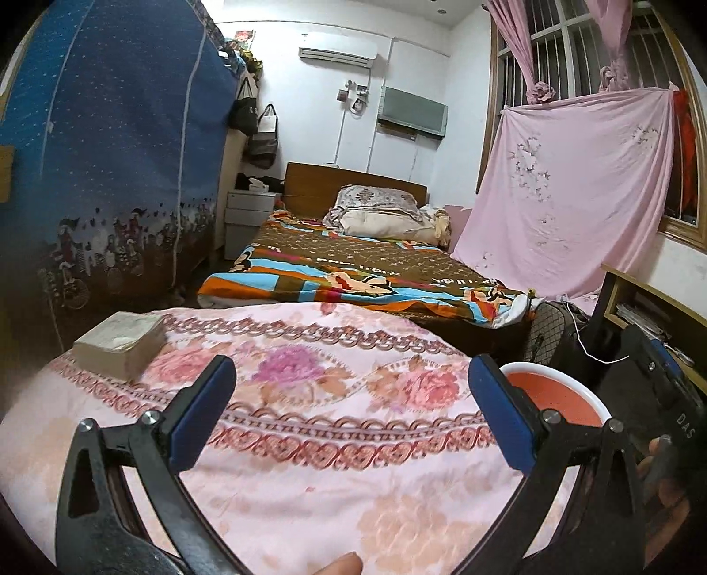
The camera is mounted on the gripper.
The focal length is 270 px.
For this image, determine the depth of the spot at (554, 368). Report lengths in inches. It's about 28.2 in away.
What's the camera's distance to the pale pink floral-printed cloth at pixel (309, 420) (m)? Estimated at 0.221 m.
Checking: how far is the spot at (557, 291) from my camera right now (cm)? About 105.1 cm.
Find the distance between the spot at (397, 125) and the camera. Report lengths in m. Roughly 2.442 m.
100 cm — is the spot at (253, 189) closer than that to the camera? nope
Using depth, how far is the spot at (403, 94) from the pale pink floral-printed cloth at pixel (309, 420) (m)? Somewhere around 2.948 m.
